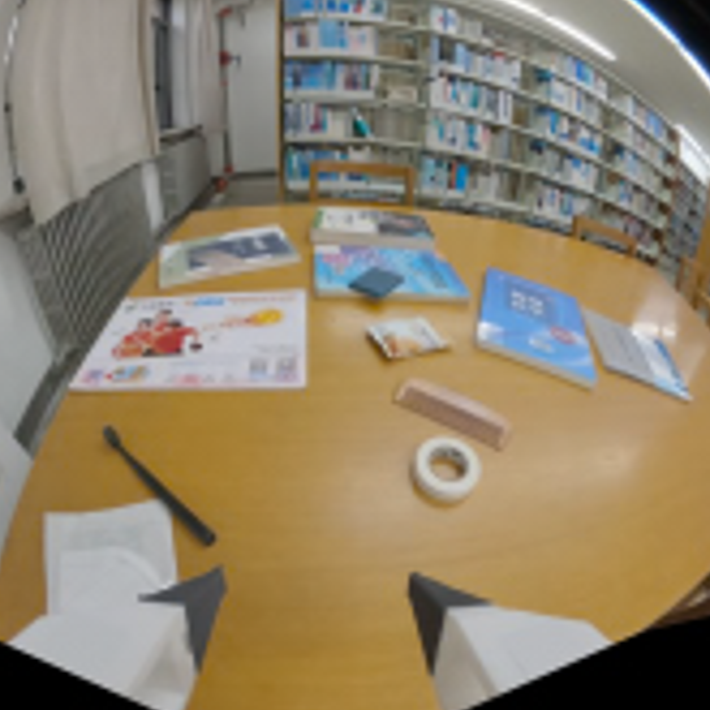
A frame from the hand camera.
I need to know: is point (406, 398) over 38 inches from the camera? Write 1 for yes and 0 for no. 0
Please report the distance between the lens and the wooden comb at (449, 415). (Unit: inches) approximately 16.0 inches
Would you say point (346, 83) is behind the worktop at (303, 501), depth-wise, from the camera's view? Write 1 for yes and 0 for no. 1
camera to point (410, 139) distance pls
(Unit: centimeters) approximately 225.3 centimeters
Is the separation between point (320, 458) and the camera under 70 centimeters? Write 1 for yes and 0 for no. 1
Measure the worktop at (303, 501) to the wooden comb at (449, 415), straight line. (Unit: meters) approximately 0.189 meters
